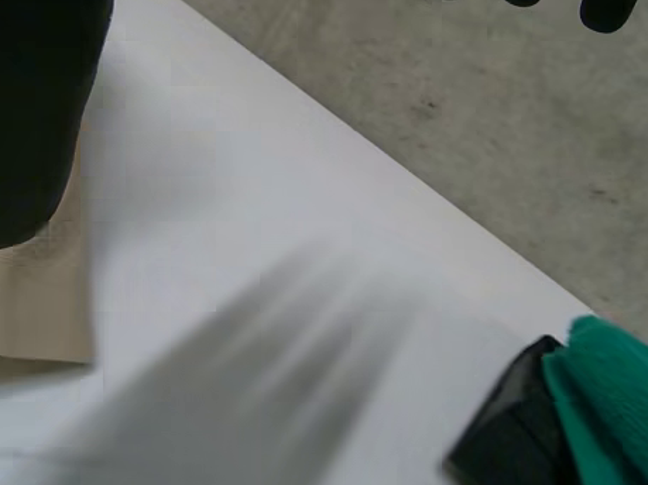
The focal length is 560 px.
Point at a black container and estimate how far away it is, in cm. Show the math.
Pixel: (507, 460)
Edge pixels: (450, 453), (565, 436)
Apparent size = sqrt((565 - 450)^2 + (453 - 436)^2) = 116 px
Actual size ≈ 5.8 cm
Distance = focal length * actual size / apparent size = 560 * 5.8 / 116 = 28.0 cm
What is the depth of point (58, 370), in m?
0.235
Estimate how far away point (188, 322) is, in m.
0.292
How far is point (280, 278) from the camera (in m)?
0.359
